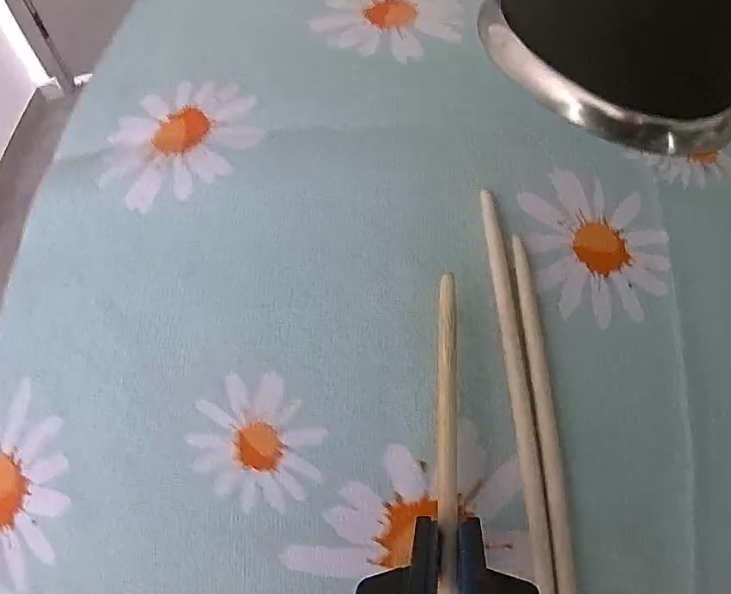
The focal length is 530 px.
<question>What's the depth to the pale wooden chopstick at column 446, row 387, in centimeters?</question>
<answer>14cm</answer>
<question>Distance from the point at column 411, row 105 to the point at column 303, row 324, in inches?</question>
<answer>4in</answer>
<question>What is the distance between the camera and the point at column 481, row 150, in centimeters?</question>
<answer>17cm</answer>
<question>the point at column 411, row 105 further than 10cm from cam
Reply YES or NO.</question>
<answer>YES</answer>
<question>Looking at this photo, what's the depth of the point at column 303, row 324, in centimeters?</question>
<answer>15cm</answer>
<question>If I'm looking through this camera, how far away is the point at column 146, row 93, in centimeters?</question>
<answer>19cm</answer>
